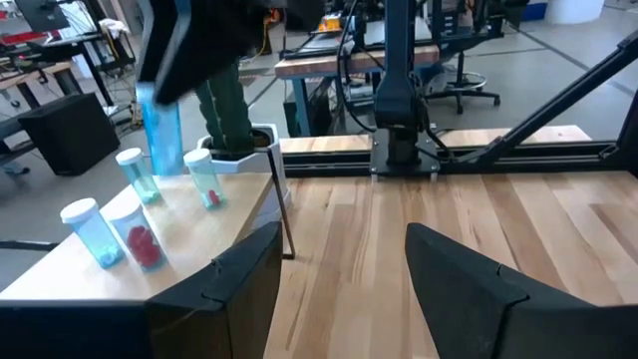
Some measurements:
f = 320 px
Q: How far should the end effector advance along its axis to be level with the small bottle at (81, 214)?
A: Close to 14 cm.
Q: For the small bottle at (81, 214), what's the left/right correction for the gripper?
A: I'd say 21 cm to the left.
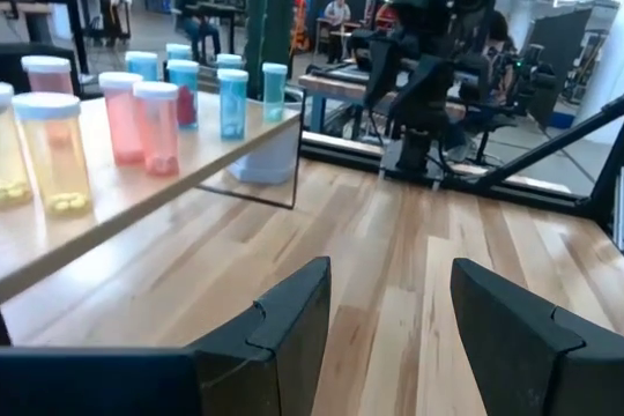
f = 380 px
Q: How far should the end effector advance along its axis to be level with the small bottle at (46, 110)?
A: Close to 9 cm.
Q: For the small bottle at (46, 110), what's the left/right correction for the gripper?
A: I'd say 16 cm to the left.
